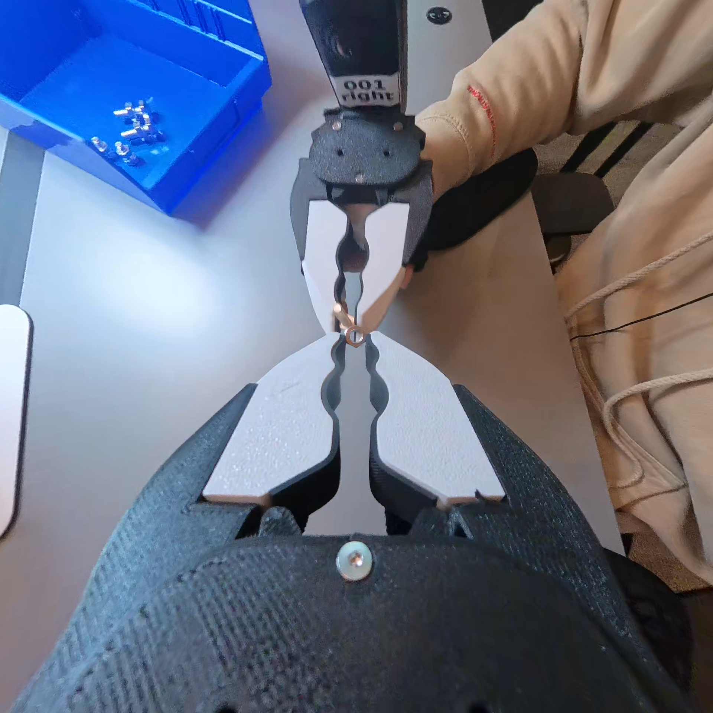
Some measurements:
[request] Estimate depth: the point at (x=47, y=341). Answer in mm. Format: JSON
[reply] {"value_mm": 301}
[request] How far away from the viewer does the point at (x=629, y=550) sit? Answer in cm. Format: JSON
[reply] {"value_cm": 35.6}
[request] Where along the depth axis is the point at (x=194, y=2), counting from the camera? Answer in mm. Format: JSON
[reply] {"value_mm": 310}
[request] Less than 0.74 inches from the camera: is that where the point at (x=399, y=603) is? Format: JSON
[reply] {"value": false}
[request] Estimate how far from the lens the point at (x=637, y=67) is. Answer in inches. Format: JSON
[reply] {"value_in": 9.9}
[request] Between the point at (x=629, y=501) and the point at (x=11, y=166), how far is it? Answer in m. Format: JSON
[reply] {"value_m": 0.758}
